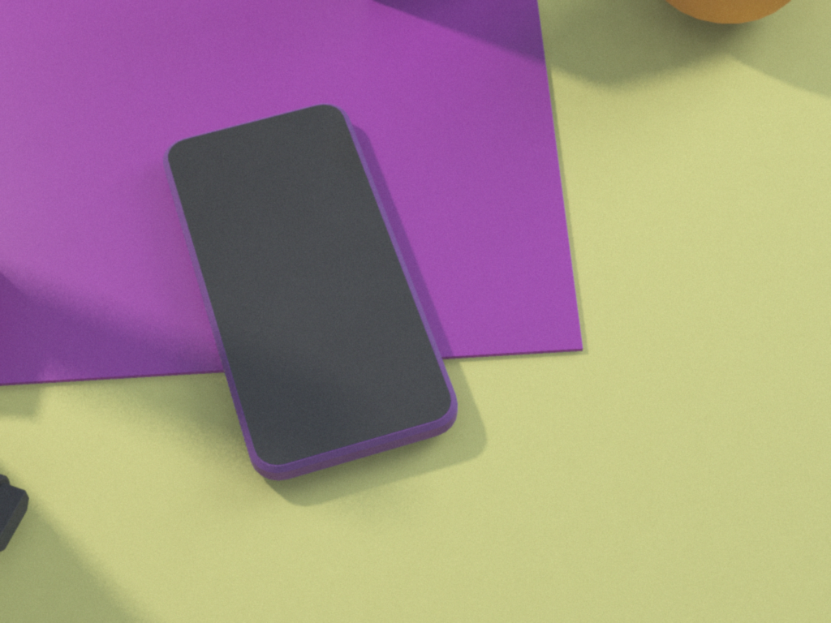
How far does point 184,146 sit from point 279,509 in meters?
0.144

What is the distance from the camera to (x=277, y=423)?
0.523m

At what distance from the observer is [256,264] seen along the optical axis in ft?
1.827

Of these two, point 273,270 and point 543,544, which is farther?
point 273,270

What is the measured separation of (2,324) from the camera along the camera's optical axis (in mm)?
556

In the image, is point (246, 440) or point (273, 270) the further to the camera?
point (273, 270)

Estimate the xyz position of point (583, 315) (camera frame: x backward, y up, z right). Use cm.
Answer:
(-55.4, -0.1, 5.6)

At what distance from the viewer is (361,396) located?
0.527 meters

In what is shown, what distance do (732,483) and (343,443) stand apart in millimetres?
122

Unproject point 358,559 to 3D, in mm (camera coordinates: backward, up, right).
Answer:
(-507, -76, -17)

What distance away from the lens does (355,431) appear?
520mm

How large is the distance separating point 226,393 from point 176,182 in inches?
3.26

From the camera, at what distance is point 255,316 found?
545mm

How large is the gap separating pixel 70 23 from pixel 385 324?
189mm

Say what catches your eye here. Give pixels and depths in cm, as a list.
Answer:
- phone [307,293]: 55.0 cm

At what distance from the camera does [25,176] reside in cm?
59.1

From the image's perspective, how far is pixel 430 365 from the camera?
533 millimetres

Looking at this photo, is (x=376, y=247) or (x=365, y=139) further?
(x=365, y=139)
